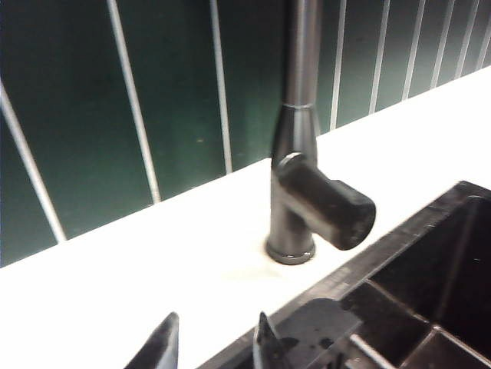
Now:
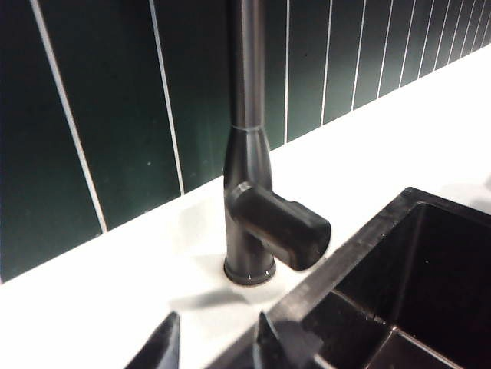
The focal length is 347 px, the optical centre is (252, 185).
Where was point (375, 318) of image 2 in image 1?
[415, 315]
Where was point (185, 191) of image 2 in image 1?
[232, 170]
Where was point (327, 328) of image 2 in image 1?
[365, 314]
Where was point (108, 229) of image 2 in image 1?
[161, 199]
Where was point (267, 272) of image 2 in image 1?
[306, 254]
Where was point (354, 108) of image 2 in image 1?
[408, 96]
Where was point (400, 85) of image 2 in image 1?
[461, 75]
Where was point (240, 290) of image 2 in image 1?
[279, 269]
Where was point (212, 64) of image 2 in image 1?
[265, 45]
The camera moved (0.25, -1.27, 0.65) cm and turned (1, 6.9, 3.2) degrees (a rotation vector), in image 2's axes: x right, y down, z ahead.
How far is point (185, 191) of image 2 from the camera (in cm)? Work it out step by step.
Match in image 1: (232, 170)
Lens distortion: small
Without the rotation = (232, 170) rotated by (-1, -6.9, -3.2) degrees = (189, 178)
Disparity in y = 178 - 191 = -13 px
Pixels from centre = 178 - 185 = -7 px
Depth = (focal length * move down - pixels from centre * move ahead) / disparity = (347 * (-1.27) - (-7) * 0.65) / (-13) = (-440.69 - (-4.55)) / (-13) = -436.14 / (-13) = 33.5 cm
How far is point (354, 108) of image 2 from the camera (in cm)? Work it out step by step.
Match in image 1: (408, 96)
Lens distortion: small
Without the rotation = (408, 96) rotated by (-1, -6.9, -3.2) degrees = (355, 99)
Disparity in y = 99 - 108 = -9 px, too small to triangulate
Depth by eye ≈ 52.4 cm
